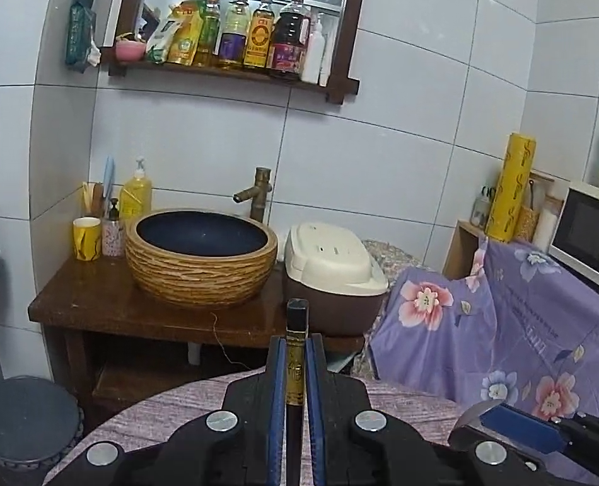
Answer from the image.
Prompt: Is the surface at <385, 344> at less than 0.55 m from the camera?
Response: No

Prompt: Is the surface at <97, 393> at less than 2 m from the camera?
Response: Yes

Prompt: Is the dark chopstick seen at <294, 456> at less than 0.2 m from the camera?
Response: Yes

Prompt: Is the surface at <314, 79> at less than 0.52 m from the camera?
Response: No

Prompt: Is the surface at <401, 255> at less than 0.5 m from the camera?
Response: No

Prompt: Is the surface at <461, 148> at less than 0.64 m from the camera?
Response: No

